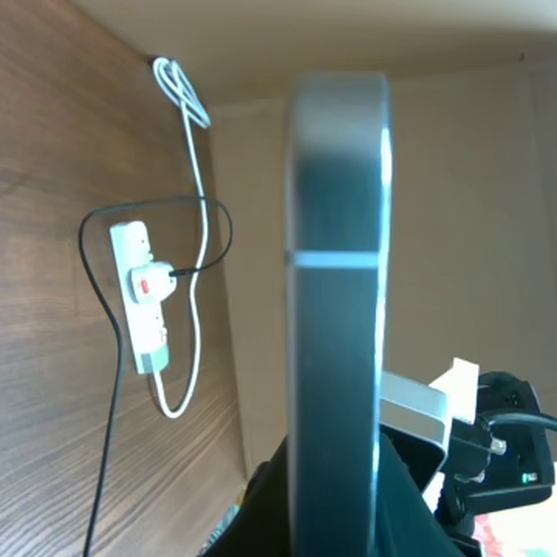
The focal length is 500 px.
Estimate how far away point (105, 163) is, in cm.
64.1
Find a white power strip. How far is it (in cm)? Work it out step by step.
Location: (130, 234)
Endpoints: (136, 222), (164, 367)
Apparent size = sqrt((164 - 136)^2 + (367 - 222)^2) = 148 px
True size ≈ 20.4 cm
Distance from the camera = focal length * true size / apparent size = 500 * 20.4 / 148 = 68.9 cm
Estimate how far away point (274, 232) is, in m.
1.022
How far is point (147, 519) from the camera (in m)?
0.659
